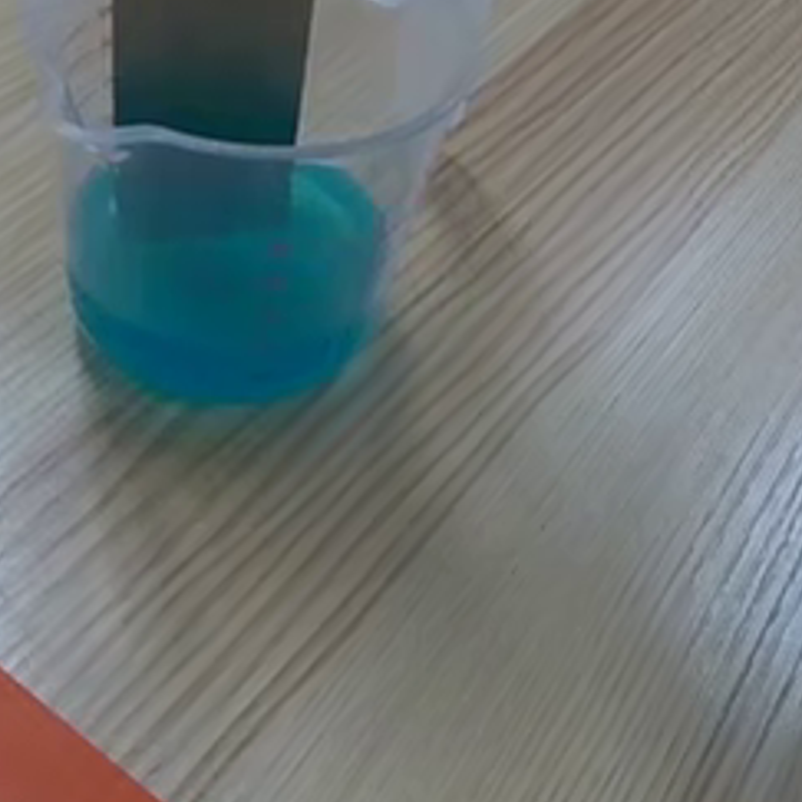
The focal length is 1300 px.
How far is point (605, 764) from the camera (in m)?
0.250
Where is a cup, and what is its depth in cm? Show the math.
Pixel: (226, 259)
Edges: (64, 175), (445, 137)
Apparent size = √((445 − 64)² + (175 − 137)²) = 383 px
True size ≈ 7.7 cm
Depth = focal length × true size / apparent size = 1300 × 7.7 / 383 = 26.1 cm
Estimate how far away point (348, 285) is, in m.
0.279
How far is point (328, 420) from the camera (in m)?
0.304
